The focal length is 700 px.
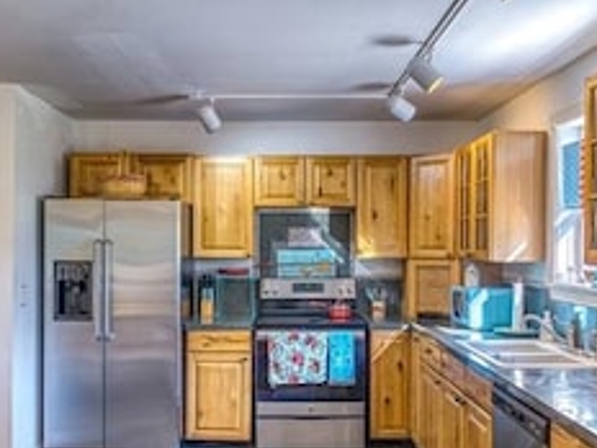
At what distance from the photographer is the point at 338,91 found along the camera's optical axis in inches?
178

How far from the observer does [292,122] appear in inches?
220

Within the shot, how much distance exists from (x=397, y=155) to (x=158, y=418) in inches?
105

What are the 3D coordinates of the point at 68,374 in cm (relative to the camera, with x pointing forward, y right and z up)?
(473, -158, -104)

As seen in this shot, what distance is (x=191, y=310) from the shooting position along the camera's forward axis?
5400mm

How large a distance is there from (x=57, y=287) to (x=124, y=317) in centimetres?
50

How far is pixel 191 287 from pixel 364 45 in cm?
261

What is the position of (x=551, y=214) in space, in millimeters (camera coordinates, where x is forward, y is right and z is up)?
(4143, 1480, 44)

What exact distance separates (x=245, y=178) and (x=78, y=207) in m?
1.27

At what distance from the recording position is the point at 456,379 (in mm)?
3747

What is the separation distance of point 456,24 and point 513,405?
165cm

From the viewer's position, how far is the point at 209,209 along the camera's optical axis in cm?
535

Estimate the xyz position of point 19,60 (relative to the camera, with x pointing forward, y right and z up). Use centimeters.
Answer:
(375, -149, 86)

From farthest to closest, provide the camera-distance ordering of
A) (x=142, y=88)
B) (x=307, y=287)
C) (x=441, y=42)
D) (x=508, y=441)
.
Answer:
(x=307, y=287) > (x=142, y=88) > (x=441, y=42) > (x=508, y=441)

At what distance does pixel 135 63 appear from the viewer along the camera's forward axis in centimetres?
378

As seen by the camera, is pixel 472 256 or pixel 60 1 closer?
pixel 60 1

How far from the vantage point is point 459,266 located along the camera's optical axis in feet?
17.2

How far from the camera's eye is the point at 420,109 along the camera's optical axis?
17.3 ft

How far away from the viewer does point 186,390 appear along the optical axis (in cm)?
491

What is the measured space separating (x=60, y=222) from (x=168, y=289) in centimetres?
86

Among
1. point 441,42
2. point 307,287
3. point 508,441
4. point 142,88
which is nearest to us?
point 508,441

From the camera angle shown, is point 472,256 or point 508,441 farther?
point 472,256

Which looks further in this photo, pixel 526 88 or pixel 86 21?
pixel 526 88
